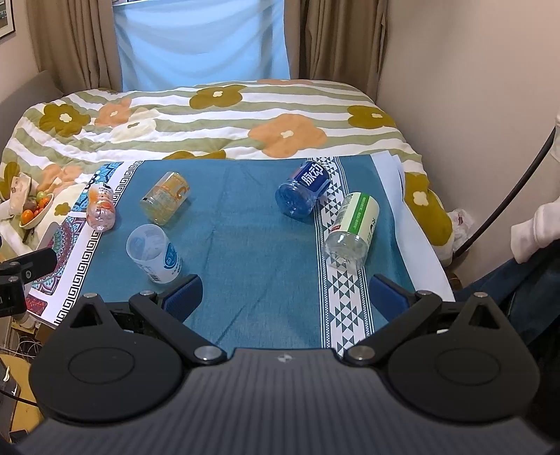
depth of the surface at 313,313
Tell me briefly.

Roughly 13.1 in.

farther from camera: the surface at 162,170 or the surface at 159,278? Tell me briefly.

That would be the surface at 162,170.

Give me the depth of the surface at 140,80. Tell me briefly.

Approximately 56.1 in.

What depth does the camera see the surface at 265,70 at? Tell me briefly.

The surface at 265,70 sits about 59.6 in away.

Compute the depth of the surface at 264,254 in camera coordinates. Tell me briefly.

About 15.5 in.

